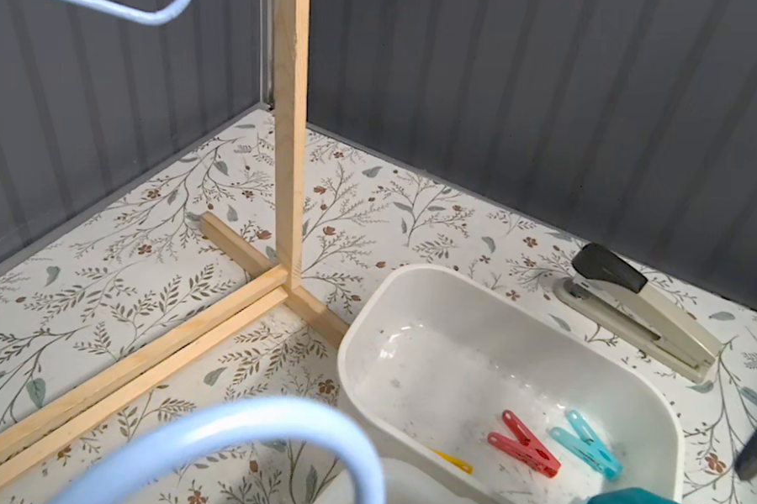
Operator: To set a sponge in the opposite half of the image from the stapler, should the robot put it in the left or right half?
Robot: left
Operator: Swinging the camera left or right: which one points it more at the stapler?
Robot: right
